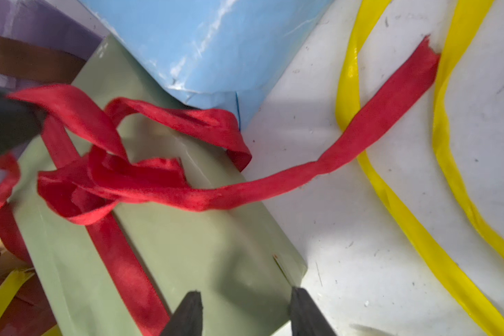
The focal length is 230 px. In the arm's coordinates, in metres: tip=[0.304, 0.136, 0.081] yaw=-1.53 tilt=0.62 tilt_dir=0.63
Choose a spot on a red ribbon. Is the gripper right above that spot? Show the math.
Red ribbon: pixel (106, 174)
Spot straight below the gripper: (251, 295)
Gap right in the picture ≈ -0.059 m
Gap up in the picture ≈ 0.048 m
Picture right, in the arm's axes = (cos(yaw), sin(yaw)) = (cos(-1.53), sin(-1.53)) = (0.041, -0.999)
Picture up, in the arm's axes = (-sin(yaw), cos(yaw)) = (0.999, 0.041)
Move = gap right × picture right + gap up × picture up = -0.059 × (0.041, -0.999) + 0.048 × (0.999, 0.041) = (0.046, 0.061) m
Target = tip + move = (0.304, 0.136) + (0.046, 0.061) = (0.350, 0.197) m
Length of the move = √(0.046² + 0.061²) = 0.076 m
Lined up (within 0.02 m)? 0.076 ≥ 0.02, so no
